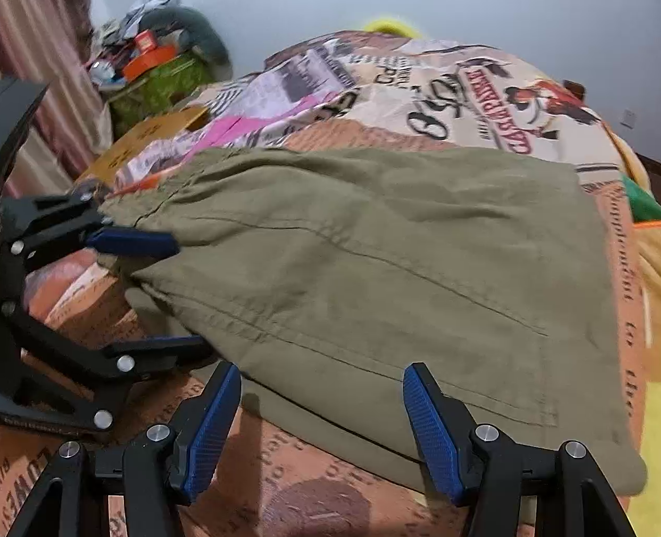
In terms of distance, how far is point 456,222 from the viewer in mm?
208

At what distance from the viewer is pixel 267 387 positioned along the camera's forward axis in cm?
13.1

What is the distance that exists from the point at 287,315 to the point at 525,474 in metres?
0.119

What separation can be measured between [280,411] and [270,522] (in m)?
0.048

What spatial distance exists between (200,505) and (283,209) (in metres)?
0.161

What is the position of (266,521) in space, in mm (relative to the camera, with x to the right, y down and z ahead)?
(-23, 90, 88)

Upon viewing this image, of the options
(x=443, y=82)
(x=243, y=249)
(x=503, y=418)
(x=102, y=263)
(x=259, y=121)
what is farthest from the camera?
(x=259, y=121)

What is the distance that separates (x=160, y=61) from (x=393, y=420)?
176.1 cm

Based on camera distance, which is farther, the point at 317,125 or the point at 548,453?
the point at 317,125

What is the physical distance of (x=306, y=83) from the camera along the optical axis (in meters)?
0.616

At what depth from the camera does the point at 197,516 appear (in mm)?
85

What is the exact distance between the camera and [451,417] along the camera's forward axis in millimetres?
80

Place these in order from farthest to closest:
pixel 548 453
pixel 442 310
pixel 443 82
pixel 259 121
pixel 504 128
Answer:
pixel 259 121 → pixel 443 82 → pixel 504 128 → pixel 442 310 → pixel 548 453

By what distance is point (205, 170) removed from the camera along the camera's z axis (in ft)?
0.774

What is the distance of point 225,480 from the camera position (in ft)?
0.323

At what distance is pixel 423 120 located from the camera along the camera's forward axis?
355mm

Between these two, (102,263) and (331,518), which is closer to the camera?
(331,518)

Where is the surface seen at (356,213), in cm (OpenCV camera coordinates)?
(1.5, -3.3, 19.0)

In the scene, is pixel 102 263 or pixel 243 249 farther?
pixel 102 263

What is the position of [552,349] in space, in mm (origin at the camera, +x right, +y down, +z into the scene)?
(122, 42, 141)

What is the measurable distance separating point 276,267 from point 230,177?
9.9 cm

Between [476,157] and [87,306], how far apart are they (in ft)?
1.190

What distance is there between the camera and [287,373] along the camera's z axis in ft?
0.429
